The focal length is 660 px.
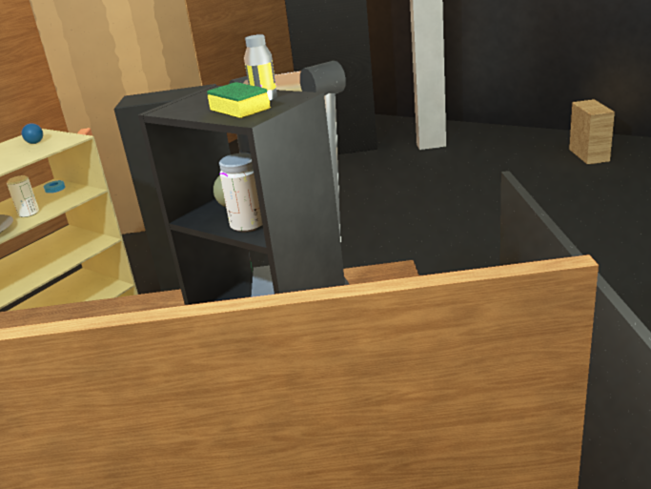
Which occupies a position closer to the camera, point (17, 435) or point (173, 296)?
point (17, 435)

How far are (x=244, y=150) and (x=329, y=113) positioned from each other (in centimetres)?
39.9

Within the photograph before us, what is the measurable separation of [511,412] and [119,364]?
40.1 cm

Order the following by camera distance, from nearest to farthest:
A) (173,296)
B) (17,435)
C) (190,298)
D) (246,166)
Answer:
1. (17,435)
2. (246,166)
3. (190,298)
4. (173,296)

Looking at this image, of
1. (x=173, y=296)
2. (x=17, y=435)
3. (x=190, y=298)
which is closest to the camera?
(x=17, y=435)

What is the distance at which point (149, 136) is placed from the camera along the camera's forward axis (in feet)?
3.541

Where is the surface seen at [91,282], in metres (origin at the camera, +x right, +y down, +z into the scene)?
(-0.879, 0.143, 2.447)

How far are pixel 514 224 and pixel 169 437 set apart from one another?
116.0 centimetres

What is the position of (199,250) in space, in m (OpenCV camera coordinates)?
(-0.237, 0.011, 1.229)

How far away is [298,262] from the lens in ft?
3.574

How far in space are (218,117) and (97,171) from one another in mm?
1350

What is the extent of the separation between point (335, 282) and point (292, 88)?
15.50 inches

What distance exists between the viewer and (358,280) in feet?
5.566

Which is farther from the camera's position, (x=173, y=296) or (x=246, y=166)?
(x=173, y=296)

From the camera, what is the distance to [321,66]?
3.912ft

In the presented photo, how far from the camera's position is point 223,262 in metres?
1.290

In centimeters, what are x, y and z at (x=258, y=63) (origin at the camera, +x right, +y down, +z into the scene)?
(-10.5, -28.5, 102.5)

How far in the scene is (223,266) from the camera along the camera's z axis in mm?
1293

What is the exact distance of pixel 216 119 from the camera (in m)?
0.991

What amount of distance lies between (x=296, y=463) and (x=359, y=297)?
21.6 centimetres

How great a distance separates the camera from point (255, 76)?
103.5cm

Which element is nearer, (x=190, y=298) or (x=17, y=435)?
(x=17, y=435)

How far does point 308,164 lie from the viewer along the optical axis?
3.474 feet
